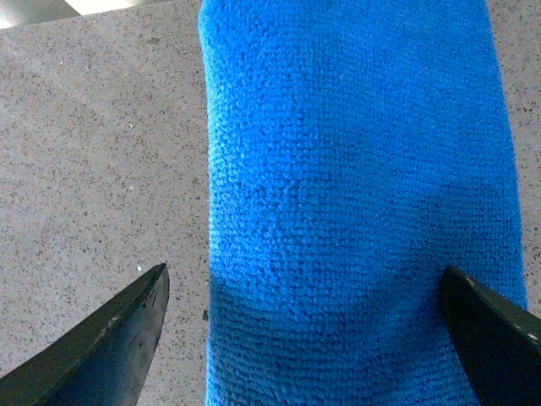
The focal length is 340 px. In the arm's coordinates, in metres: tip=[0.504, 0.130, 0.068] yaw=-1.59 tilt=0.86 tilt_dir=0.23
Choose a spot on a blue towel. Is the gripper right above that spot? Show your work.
Blue towel: at (361, 158)
Spot straight below the gripper: (299, 279)
Offset right in the image ~ 0.019 m
Offset up in the image ~ 0.031 m
Image right, in the arm's axes = (cos(yaw), sin(yaw)) = (cos(-1.59), sin(-1.59)) = (-0.019, -1.000)
Image up, in the arm's axes = (-sin(yaw), cos(yaw)) = (1.000, -0.019)
Move = offset right * image right + offset up * image up = 0.019 * (-0.019, -1.000) + 0.031 * (1.000, -0.019) = (0.031, -0.020) m
New position = tip + move = (0.504, 0.130) + (0.031, -0.020) = (0.535, 0.110) m
Distance to move = sqrt(0.031**2 + (-0.020)**2) = 0.037 m
Lined up (within 0.02 m)? 0.037 >= 0.02, so no
